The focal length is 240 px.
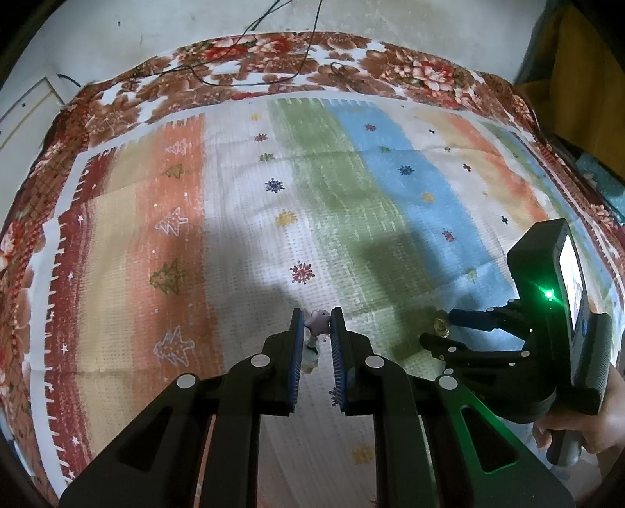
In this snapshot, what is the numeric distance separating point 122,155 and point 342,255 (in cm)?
40.5

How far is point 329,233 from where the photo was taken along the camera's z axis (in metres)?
0.25

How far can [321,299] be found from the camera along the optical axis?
21.3cm

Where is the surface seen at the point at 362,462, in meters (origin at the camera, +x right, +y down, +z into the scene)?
(0.038, 0.168, 0.142)

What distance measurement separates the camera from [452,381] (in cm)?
6.1

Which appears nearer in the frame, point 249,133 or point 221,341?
point 221,341

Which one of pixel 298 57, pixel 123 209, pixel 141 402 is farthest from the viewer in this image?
pixel 298 57

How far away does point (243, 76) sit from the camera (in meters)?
0.43

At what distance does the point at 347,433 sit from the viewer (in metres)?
0.16

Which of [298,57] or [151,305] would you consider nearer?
[151,305]

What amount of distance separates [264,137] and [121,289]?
0.28 meters

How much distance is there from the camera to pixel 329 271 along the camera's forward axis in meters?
0.23

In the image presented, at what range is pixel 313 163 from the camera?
0.991 ft

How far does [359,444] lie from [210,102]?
56.2 centimetres

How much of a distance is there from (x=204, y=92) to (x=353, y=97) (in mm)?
327

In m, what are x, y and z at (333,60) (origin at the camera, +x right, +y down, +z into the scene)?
(0.047, -0.569, 0.517)

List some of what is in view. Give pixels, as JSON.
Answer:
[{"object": "pale bead bracelet", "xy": [317, 321]}]

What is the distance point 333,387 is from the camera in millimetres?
176
